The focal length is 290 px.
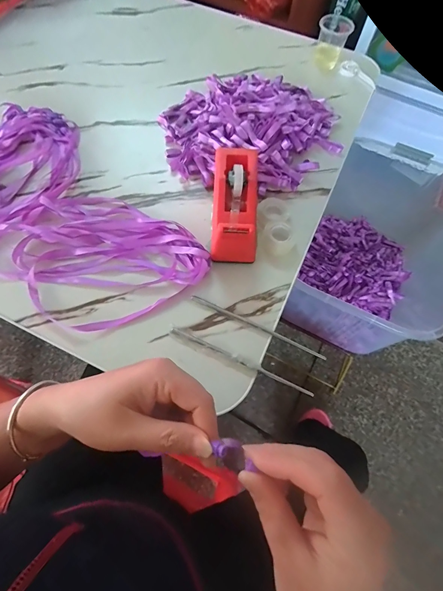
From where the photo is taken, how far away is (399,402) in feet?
3.469

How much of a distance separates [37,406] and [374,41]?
5.450 ft

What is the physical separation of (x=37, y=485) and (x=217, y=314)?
0.314m

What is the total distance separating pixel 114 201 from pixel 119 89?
30.0cm

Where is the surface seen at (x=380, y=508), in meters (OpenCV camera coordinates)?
(0.500, 0.669, 0.922)

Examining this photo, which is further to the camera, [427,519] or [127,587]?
[427,519]

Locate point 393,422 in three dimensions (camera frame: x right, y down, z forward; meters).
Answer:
(0.605, 0.446, 1.033)

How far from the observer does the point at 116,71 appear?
583mm

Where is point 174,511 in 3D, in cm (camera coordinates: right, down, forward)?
(-7.5, 34.9, 47.2)

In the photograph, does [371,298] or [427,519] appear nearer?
[371,298]

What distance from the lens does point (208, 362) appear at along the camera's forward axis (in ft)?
1.162

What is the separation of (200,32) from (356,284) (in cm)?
71.9

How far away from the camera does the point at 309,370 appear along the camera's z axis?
1.093 m

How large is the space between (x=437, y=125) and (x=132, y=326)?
1.633 metres

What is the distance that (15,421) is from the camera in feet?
0.677

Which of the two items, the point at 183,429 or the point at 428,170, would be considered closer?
the point at 183,429

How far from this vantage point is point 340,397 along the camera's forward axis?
1058mm

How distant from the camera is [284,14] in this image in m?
1.236

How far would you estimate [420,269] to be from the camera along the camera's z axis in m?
0.768

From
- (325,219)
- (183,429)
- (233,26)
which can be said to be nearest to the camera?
(183,429)

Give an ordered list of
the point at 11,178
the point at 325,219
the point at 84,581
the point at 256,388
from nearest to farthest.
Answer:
the point at 84,581
the point at 11,178
the point at 325,219
the point at 256,388

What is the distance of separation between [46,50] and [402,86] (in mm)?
1364

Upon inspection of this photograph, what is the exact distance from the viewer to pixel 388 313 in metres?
0.765
